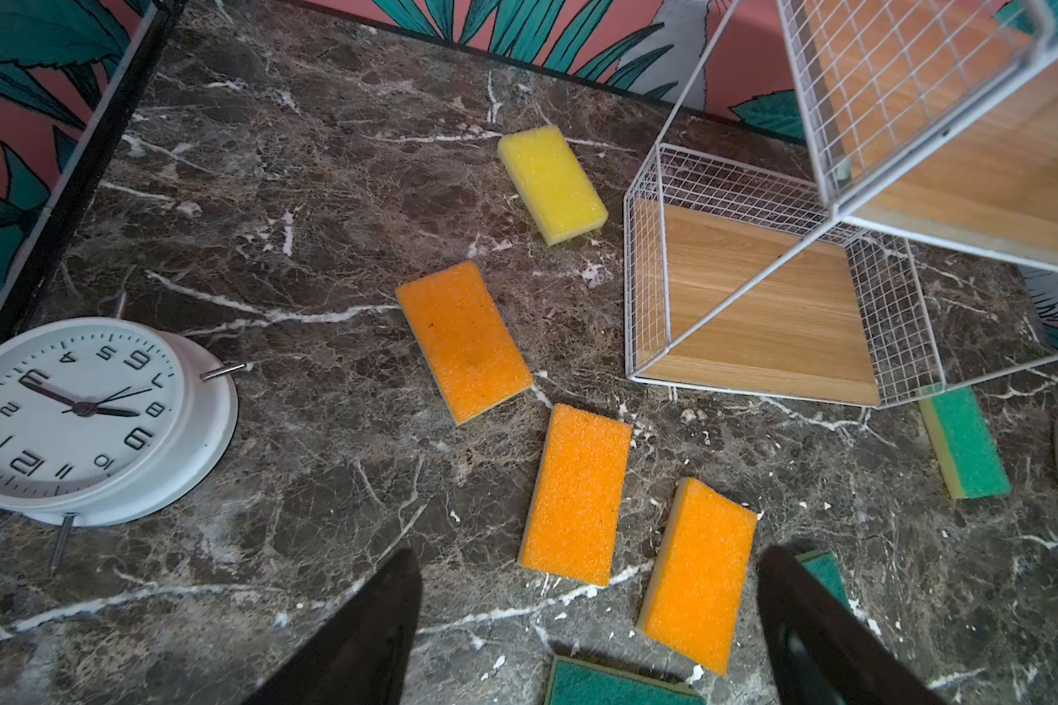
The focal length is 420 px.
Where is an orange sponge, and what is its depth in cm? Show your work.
Pixel: (480, 369)
Opposite edges: (431, 275), (496, 404)
Size in pixels = sqrt((496 - 431)^2 + (404 - 275)^2) = 144 px
Physical size ≈ 11.5 cm
Depth = focal length * physical size / size in pixels = 420 * 11.5 / 144 = 33.5 cm
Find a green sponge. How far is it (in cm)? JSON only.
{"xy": [966, 452], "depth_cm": 46.7}
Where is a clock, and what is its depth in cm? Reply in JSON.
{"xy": [114, 424], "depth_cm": 24.2}
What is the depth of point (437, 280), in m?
0.35
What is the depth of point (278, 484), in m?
0.29
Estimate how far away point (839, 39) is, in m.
0.21
